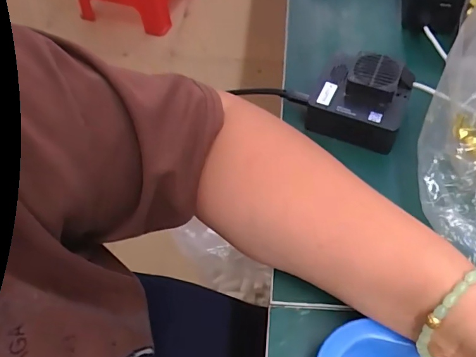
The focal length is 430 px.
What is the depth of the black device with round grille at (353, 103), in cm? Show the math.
Opposite edges: (310, 95), (401, 124)
Real size ≈ 8.2 cm
Size in the image = √((401 - 310)² + (124 - 95)²) = 96 px
Depth = focal length × real size / size in the image = 430 × 8.2 / 96 = 36.7 cm
